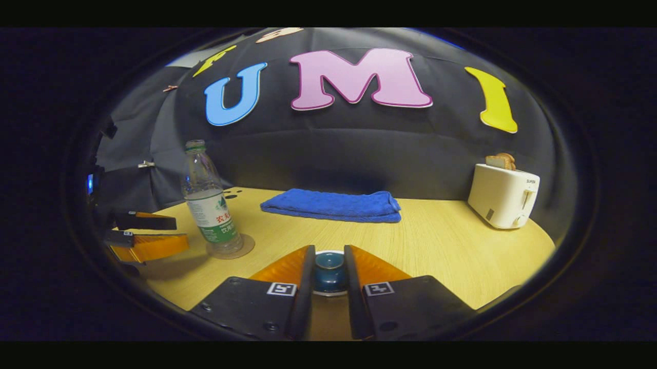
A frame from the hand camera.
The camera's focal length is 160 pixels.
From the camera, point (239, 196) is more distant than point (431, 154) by 17 centimetres.
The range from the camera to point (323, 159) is 44 centimetres.
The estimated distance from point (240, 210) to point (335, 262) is 37 centimetres.
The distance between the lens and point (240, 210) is 39 centimetres.
